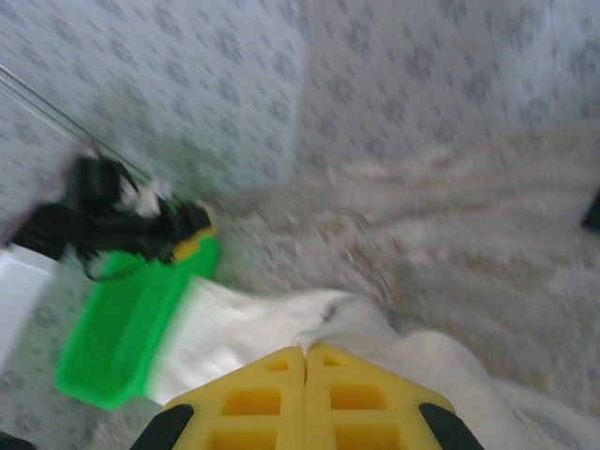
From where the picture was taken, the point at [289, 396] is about 6.7 cm away.
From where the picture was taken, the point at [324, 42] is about 47.8 cm away.
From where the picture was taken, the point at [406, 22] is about 43.2 cm away.
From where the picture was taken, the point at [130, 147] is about 79.2 cm away.
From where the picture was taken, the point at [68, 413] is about 70.2 cm away.
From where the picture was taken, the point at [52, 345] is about 69.1 cm away.
